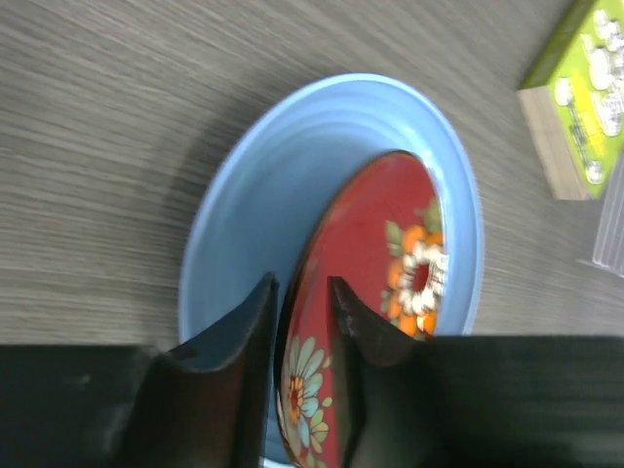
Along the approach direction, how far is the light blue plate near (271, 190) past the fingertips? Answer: Around 52 millimetres
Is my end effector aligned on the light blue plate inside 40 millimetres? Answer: Yes
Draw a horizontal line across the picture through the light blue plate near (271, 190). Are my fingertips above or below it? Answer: Below
